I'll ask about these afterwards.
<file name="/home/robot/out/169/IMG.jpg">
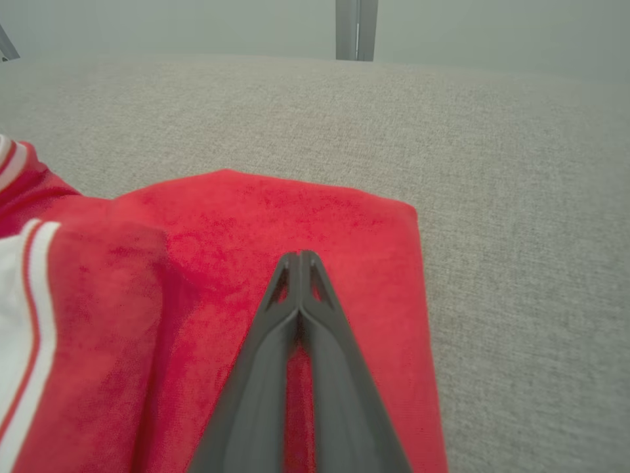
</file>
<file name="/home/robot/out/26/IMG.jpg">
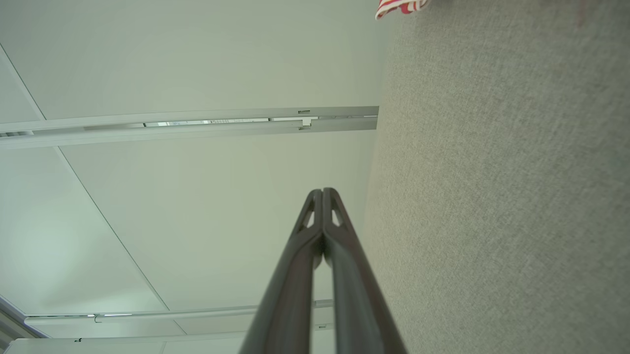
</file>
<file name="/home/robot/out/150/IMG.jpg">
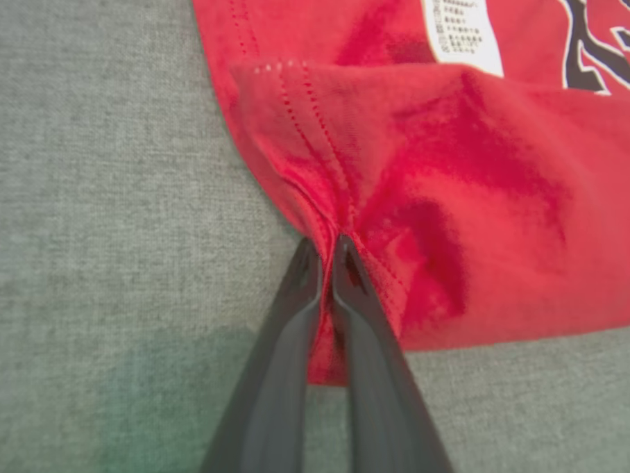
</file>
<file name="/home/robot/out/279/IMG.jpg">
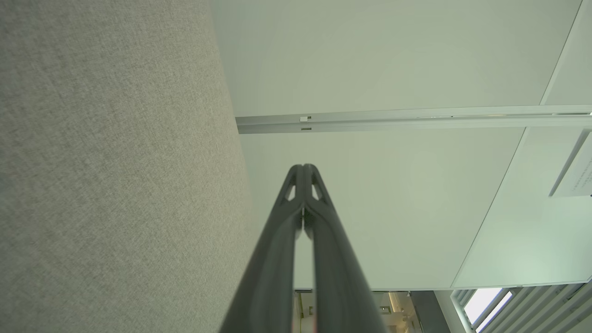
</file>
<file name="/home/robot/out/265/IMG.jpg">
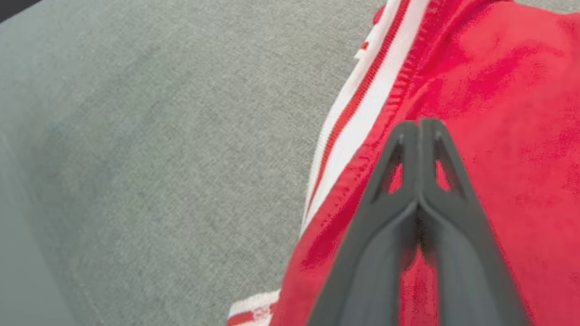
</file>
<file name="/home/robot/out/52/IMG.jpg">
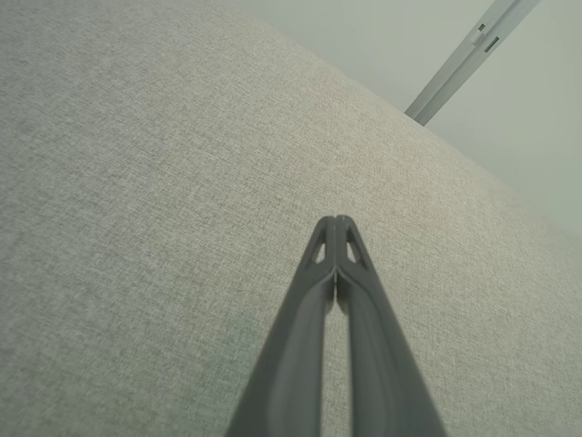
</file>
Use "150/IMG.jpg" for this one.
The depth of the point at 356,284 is 8.2 cm.
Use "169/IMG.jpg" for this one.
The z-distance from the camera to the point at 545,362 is 12.4 cm.
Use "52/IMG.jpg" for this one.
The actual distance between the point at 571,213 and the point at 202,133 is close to 103.2 cm.
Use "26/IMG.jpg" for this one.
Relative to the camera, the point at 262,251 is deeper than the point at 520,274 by 86.8 cm.
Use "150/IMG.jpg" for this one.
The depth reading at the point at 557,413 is 10.1 cm.
